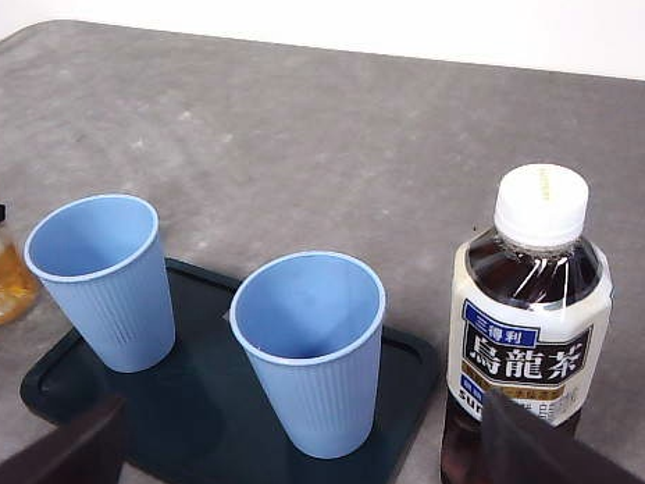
Q1. Cropping away the half of the image with the cups, which half would be kept, left or right?
A1. right

Q2. If this photo were mirrored horizontally, which would appear on the right, the dark bottle @ <531, 347> or the cups?
A2. the cups

Q3. If the image were mistakenly rotated 180 degrees, which side of centre would the dark bottle @ <531, 347> land on, left or right?
A3. left

Q4. If depth is the z coordinate along the optical axis, pointing away from the lens, is the depth of the dark bottle @ <531, 347> higher than that of the cups?
A4. no

Q5. A shout from the camera bounces off each object. Which of the dark bottle @ <531, 347> or the cups sends its echo back slower?
A5. the cups

